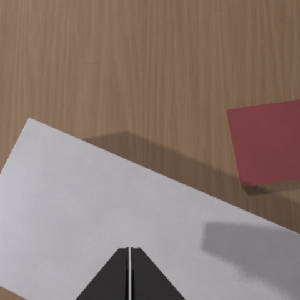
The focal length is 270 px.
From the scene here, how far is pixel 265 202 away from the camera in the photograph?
0.283 meters

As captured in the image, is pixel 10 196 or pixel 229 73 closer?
pixel 10 196

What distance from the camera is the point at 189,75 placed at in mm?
303

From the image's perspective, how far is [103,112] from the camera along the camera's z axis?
294 millimetres

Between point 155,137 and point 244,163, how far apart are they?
9.4cm

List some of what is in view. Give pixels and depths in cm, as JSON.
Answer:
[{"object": "box", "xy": [123, 204], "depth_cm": 18.5}, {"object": "tile", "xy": [274, 142], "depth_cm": 28.7}]

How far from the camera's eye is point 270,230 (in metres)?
0.185

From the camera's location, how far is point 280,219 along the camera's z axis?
0.919ft

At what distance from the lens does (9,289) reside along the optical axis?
17.4cm

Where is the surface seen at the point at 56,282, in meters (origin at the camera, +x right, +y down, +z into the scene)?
(-0.061, 0.087, 0.176)

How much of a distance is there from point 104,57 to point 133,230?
202mm

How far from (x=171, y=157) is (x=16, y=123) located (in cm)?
17.1

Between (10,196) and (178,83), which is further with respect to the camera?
(178,83)

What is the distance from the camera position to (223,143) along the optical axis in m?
0.291

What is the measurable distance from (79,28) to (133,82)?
9.0 centimetres

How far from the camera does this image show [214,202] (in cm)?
18.7

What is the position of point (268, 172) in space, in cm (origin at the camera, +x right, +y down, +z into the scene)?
(11.9, 2.3, 28.2)
